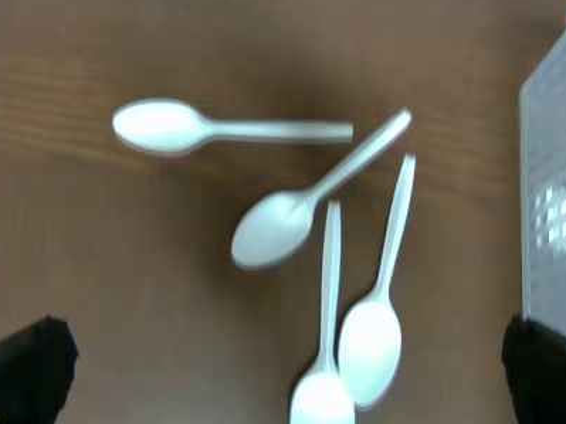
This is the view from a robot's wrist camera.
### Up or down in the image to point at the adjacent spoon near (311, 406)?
down

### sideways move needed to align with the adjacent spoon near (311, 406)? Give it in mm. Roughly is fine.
16 right

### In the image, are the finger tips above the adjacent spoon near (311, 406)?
yes

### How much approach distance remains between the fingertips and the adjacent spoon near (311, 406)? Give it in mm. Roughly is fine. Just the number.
114

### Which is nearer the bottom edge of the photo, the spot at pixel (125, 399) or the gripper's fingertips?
the spot at pixel (125, 399)

